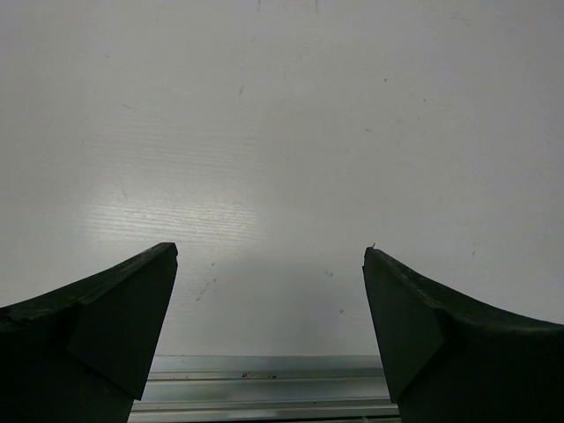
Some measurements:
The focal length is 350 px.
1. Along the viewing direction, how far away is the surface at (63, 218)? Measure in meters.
Roughly 0.33m from the viewpoint.
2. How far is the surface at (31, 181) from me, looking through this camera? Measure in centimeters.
Somewhere near 33cm.
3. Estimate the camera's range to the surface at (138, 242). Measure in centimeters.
34cm or so.
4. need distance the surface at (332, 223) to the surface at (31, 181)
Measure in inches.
About 12in apart.
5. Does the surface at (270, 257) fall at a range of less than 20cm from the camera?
no
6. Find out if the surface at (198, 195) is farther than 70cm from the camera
no
